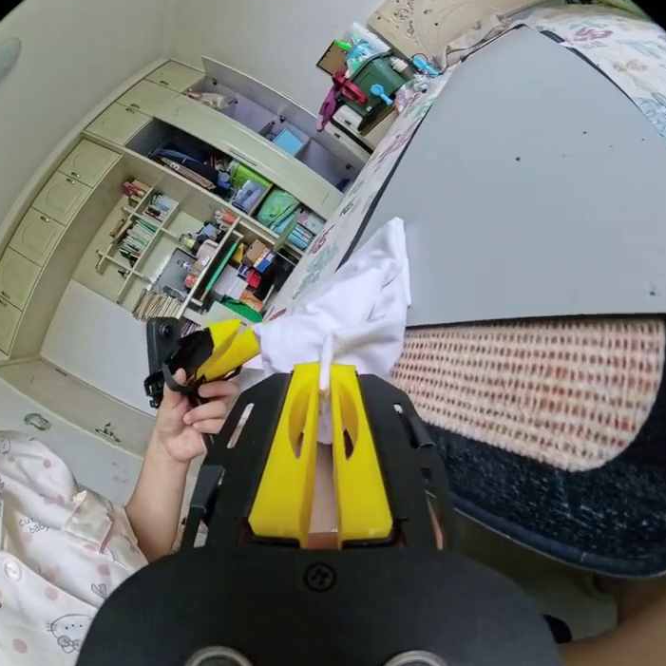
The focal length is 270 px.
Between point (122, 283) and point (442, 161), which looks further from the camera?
point (122, 283)

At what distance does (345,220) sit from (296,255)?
2816 millimetres

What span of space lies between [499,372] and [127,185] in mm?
4911

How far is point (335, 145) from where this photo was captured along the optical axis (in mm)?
3467

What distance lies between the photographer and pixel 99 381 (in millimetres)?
3035

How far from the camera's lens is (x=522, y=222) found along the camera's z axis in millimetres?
257

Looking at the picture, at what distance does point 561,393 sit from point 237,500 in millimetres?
249

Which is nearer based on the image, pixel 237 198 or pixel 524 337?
pixel 524 337

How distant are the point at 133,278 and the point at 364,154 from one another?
142.96 inches

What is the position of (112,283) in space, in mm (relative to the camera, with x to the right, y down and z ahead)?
(-3277, -877, 3204)

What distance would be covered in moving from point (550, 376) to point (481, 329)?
0.094m

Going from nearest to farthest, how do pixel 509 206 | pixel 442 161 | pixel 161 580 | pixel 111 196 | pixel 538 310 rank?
pixel 161 580 < pixel 538 310 < pixel 509 206 < pixel 442 161 < pixel 111 196

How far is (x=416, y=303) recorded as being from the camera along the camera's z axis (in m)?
0.360

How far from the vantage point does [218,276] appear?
11.755 feet

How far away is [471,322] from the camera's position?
0.919 feet

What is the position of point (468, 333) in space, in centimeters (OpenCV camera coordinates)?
(15.2, -0.3, 28.0)

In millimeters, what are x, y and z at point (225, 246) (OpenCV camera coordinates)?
(-1468, -1238, 3491)

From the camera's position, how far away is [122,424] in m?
2.693

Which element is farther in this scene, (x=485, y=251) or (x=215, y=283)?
(x=215, y=283)

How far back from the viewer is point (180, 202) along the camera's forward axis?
3458 millimetres

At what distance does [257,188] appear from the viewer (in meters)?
3.505

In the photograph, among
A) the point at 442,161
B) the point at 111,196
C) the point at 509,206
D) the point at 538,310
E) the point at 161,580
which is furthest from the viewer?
the point at 111,196

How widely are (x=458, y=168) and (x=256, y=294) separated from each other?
380.7 cm
